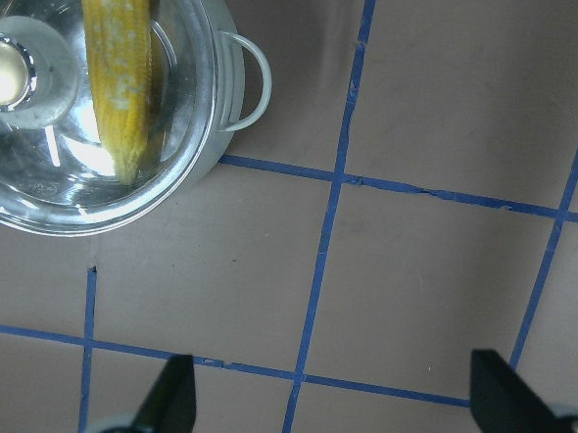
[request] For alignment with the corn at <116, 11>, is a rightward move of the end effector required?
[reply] No.
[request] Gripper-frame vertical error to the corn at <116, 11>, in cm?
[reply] 17.9 cm up.
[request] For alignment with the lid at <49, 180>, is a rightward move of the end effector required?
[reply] No.
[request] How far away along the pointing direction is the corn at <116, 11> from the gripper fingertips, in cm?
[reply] Roughly 20.9 cm.
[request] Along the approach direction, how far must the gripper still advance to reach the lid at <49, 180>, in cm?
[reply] Roughly 21.8 cm.
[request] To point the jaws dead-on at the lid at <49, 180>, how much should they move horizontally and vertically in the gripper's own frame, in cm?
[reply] 21.4 cm left; 4.8 cm up.
